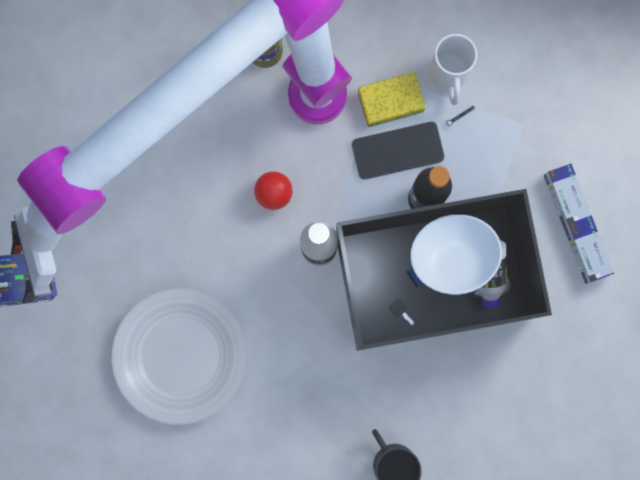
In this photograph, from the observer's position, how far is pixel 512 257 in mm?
1860

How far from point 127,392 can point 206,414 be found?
13.7 cm

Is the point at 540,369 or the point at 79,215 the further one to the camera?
the point at 540,369

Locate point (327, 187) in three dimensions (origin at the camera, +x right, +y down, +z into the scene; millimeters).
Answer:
(13, -90, 1876)

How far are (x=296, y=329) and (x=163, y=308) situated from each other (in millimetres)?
227

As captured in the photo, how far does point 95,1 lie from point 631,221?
100.1cm

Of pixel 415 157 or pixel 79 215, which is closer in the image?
pixel 79 215

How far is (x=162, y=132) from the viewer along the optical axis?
1349 millimetres

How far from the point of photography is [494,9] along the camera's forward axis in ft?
6.267

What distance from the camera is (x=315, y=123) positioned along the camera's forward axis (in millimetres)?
1876

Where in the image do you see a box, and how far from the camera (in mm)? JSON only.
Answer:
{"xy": [578, 223], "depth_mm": 1828}

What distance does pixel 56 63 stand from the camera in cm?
190.1

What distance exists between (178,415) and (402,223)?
0.490 meters

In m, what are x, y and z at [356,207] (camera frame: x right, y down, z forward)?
(0.062, -0.056, 1.872)

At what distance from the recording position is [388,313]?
184.9 cm

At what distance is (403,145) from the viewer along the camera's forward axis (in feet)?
6.153

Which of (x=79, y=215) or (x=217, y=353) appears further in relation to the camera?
(x=217, y=353)

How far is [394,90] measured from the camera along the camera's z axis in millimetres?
1861

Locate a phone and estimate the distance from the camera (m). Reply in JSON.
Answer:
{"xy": [398, 150], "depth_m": 1.875}
